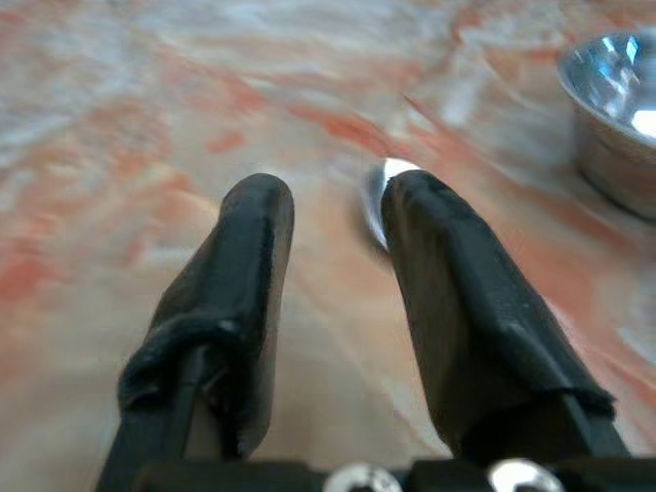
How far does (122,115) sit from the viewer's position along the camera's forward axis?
0.253 m

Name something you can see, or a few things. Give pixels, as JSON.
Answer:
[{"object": "spoon", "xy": [377, 195]}]

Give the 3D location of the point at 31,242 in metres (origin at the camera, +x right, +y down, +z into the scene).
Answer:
(-0.127, 0.001, 0.175)

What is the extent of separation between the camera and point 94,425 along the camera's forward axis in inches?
4.63

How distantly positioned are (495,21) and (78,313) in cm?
40.9

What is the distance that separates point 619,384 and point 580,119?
0.383 feet

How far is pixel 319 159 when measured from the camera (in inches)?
8.49

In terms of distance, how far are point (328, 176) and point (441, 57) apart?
0.177 metres

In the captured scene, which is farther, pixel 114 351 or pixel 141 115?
pixel 141 115

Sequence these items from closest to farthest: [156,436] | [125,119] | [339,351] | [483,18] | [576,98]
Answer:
[156,436], [339,351], [576,98], [125,119], [483,18]

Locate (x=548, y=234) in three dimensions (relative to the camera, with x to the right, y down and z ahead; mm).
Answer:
(98, -2, 178)

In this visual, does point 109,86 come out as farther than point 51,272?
Yes

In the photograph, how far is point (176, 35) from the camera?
0.356 meters

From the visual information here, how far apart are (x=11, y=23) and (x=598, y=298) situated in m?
0.514

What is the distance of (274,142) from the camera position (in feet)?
0.747

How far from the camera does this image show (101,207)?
7.51 inches

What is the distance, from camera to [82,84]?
286 millimetres

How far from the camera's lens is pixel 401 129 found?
0.237 meters
